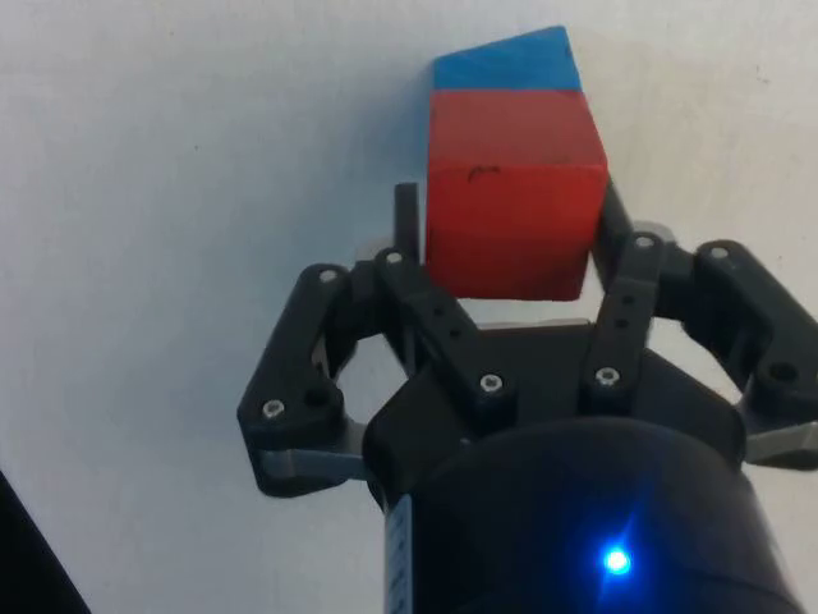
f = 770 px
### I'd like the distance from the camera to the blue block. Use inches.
10.4 inches

